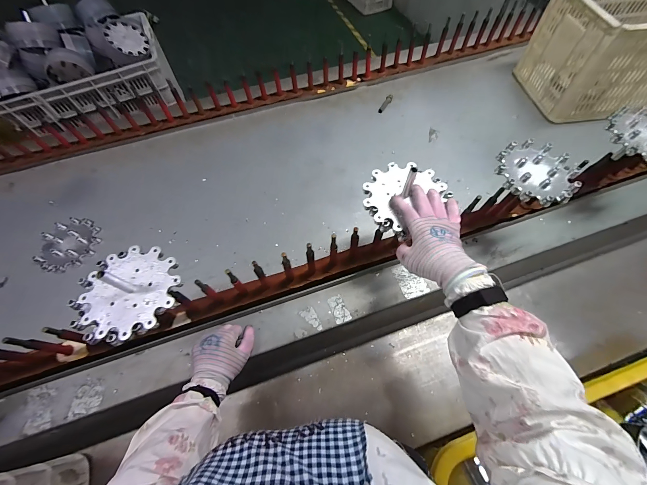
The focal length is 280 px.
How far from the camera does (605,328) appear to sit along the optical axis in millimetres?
739

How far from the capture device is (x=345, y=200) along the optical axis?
2.440 feet

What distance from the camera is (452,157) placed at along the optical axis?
0.820 m

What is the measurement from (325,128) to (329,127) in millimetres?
12

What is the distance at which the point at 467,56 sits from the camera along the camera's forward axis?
1046 mm

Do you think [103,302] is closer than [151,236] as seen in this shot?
Yes

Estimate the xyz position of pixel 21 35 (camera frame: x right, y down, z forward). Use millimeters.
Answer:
(-1217, -833, 1139)

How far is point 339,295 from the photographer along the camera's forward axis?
63.1 cm

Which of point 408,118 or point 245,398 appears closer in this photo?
point 245,398

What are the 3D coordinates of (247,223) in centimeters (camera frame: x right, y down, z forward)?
(-19.9, -5.1, 73.7)

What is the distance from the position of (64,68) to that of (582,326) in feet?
6.637

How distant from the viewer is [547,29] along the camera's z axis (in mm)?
845

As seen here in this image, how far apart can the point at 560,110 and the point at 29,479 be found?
5.065 ft

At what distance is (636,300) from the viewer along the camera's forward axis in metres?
0.752

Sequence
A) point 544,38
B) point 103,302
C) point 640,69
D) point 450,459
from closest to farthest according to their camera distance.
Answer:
point 103,302
point 450,459
point 640,69
point 544,38

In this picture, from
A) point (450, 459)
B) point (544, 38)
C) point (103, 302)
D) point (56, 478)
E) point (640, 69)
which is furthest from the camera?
point (544, 38)

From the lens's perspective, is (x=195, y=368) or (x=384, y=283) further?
(x=384, y=283)

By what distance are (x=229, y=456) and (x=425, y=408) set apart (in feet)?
1.805

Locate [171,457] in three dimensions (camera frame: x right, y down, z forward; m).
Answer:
(-0.198, 0.280, 0.369)

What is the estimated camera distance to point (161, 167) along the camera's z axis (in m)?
0.864

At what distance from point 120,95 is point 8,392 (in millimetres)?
1250

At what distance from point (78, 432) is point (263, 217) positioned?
2.205 ft

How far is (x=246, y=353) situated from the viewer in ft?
1.832
